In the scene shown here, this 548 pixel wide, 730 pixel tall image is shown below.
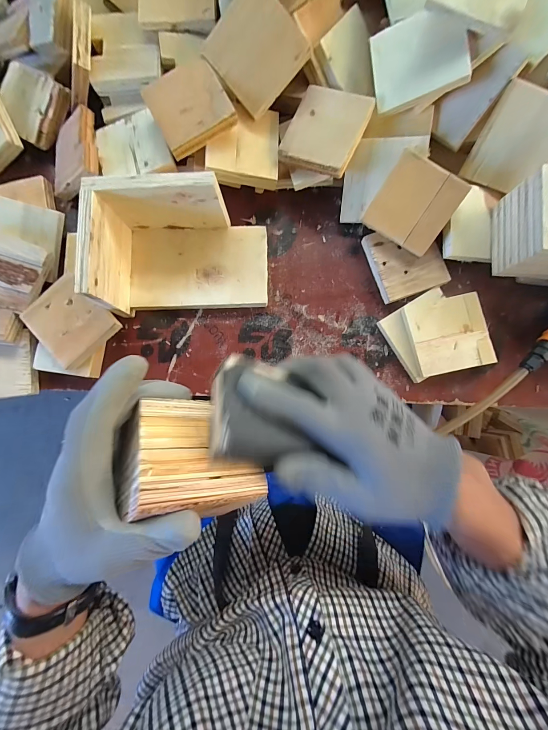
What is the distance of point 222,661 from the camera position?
0.822 feet

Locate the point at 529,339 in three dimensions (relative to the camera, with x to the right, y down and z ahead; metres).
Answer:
(0.325, -0.032, 0.373)

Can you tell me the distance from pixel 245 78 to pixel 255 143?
63 millimetres

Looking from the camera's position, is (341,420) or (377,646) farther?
(377,646)

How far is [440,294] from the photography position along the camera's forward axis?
1.214ft

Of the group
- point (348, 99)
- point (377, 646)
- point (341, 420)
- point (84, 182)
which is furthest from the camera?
point (348, 99)

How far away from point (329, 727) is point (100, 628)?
0.203 m

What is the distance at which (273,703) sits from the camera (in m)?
0.224

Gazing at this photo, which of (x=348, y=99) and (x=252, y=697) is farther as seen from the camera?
(x=348, y=99)

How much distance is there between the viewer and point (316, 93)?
34.8 centimetres

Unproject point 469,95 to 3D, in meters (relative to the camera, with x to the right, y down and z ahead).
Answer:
(0.215, -0.297, 0.325)

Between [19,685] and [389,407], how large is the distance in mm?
326

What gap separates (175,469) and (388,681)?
224mm

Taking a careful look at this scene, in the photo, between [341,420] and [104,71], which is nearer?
[341,420]

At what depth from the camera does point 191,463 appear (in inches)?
7.98

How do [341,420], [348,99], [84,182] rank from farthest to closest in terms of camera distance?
[348,99] → [84,182] → [341,420]

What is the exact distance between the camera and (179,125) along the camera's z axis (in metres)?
0.331

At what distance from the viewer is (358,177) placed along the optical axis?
360mm

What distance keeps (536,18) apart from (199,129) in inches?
14.06

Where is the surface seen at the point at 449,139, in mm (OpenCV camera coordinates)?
(204, -264, 343)

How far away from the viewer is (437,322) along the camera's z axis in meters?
0.358

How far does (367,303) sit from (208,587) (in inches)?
16.01

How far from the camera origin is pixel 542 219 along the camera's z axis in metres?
0.293
